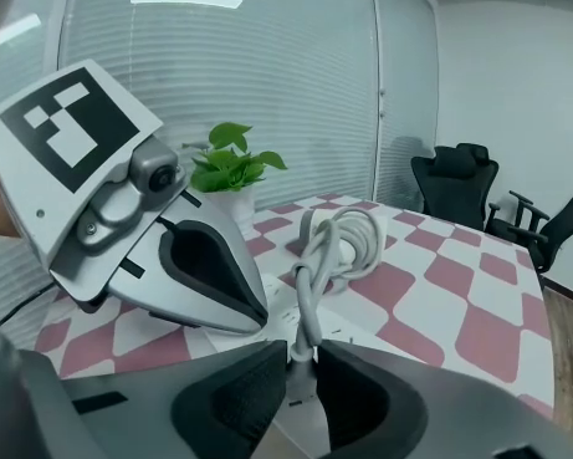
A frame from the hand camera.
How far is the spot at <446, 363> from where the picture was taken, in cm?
The depth is 10.3 centimeters.
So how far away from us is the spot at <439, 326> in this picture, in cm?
Roughly 13.8 centimeters.
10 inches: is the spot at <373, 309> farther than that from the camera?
No.
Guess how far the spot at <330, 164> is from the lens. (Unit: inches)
Looks like 27.4 inches.
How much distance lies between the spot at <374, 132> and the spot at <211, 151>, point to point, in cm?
~79.1 centimeters
